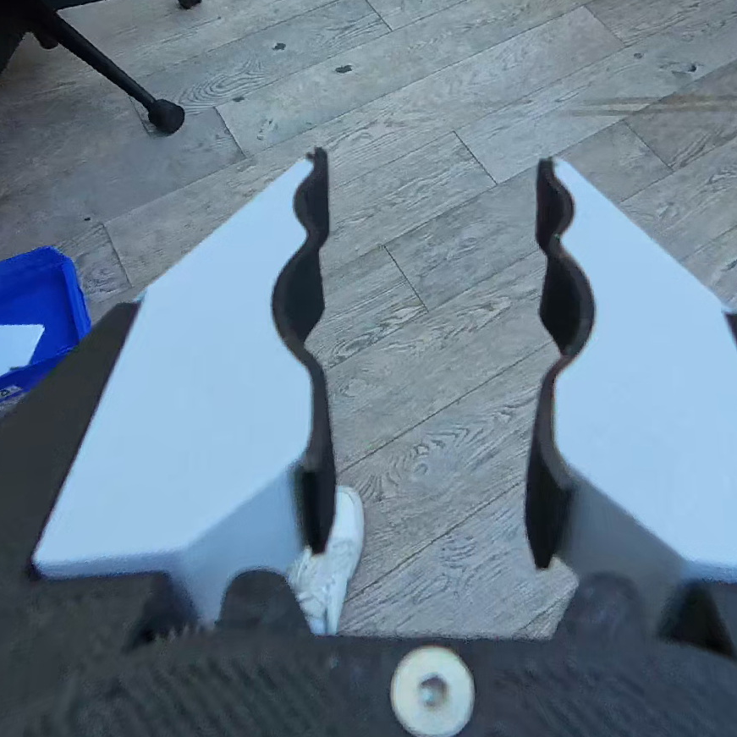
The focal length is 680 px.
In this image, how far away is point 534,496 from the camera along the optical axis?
0.273 ft

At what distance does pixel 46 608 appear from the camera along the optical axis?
0.068 metres

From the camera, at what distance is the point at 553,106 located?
1.377m

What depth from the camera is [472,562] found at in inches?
43.52

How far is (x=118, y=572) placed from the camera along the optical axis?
70 mm

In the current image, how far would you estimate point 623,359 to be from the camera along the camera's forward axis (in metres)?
0.083

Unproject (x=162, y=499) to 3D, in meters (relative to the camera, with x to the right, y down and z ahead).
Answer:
(-0.020, 0.012, 0.074)

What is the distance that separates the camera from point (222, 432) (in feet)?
0.261

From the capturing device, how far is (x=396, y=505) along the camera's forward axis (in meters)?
1.143

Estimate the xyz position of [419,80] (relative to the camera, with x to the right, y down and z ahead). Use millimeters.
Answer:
(119, -653, 1428)

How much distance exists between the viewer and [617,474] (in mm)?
72
